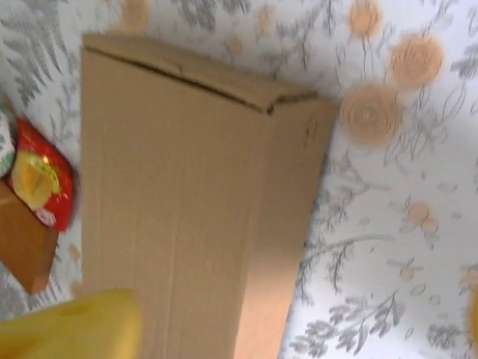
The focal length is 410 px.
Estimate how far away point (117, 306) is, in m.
0.086
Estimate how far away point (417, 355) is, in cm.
26.6
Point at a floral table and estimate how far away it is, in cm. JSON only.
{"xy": [462, 143], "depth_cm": 22.0}
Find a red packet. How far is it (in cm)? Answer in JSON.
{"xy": [39, 184], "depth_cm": 40.8}
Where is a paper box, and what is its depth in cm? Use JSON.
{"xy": [193, 216], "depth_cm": 25.6}
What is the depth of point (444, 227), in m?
0.236
